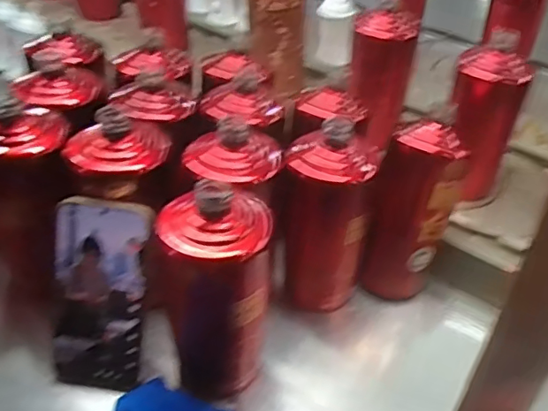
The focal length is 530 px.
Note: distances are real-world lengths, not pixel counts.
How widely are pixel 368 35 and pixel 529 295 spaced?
42.4 centimetres

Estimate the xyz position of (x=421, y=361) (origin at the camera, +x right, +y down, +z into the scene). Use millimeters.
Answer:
(142, 149, 499)

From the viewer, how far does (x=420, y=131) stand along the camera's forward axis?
19.13 inches

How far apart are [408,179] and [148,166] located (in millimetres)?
233

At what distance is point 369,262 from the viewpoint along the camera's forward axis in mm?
536

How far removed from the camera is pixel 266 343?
495mm

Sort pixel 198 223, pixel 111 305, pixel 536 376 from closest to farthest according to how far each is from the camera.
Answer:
pixel 536 376 < pixel 198 223 < pixel 111 305

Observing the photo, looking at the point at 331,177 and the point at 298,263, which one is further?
the point at 298,263

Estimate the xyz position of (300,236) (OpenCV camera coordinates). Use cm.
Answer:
(2.6, 2.8, 49.4)

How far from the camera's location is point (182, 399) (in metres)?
0.44

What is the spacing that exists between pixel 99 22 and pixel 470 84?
655mm

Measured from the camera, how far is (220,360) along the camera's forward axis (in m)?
0.43

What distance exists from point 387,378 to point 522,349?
8.75 inches

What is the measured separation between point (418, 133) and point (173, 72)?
0.891 ft

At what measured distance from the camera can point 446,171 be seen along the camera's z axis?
0.48m

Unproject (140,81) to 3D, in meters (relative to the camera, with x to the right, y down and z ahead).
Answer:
(-0.121, -0.115, 0.510)

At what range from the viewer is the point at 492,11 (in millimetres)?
730

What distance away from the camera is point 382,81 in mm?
635

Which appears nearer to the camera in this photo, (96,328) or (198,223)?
(198,223)

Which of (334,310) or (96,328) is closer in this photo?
(96,328)

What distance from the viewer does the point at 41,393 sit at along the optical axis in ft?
1.51

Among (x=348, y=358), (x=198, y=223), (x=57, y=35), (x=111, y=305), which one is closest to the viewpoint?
(x=198, y=223)

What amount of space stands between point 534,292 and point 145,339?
0.32 meters
